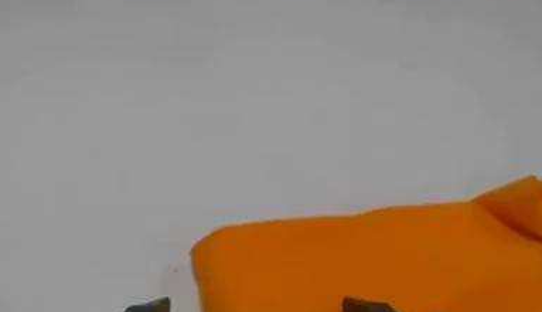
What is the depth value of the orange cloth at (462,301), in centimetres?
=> Its depth is about 27.7 cm.
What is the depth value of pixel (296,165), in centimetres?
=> Its depth is about 36.1 cm.
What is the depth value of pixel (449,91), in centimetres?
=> Its depth is about 47.1 cm.
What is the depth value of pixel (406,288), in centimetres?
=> Its depth is about 27.8 cm.
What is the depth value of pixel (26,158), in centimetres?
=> Its depth is about 32.9 cm.
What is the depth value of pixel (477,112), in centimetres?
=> Its depth is about 44.7 cm.
